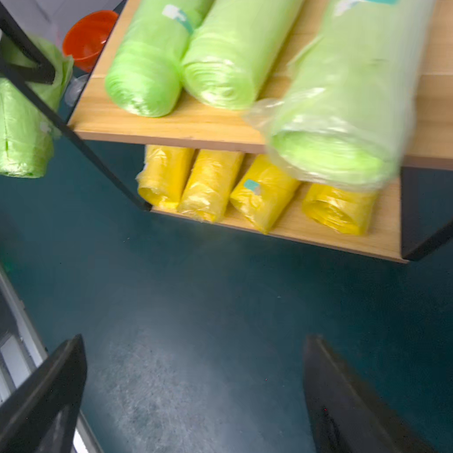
[INFO] Vertical fingertip aim correction toward the lime green roll at (22,128) (wrist cam): Up.
[INFO] depth of the yellow roll at (262,194): 31 cm.
[INFO] forward fingertip travel left to the lime green roll at (22,128): 19 cm.
[INFO] the lime green roll at (22,128) L/R of the gripper: Left.
[INFO] TCP lateral offset to the yellow roll at (262,194): 8 cm to the right.
